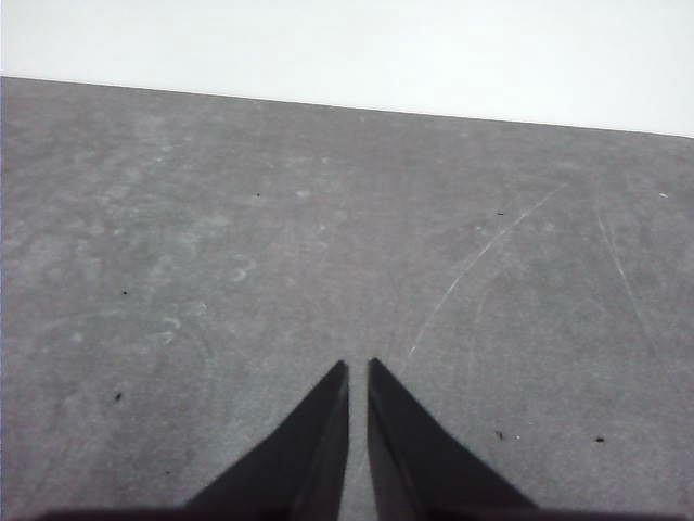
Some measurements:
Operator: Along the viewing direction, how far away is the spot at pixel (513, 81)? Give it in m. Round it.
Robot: 0.66
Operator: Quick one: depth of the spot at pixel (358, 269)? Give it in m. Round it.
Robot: 0.37
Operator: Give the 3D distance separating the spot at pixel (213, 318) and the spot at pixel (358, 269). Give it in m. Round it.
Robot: 0.11
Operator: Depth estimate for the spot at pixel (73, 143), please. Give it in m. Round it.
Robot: 0.51
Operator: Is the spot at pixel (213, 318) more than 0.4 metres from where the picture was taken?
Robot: No
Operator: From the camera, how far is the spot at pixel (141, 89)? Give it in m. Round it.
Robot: 0.67
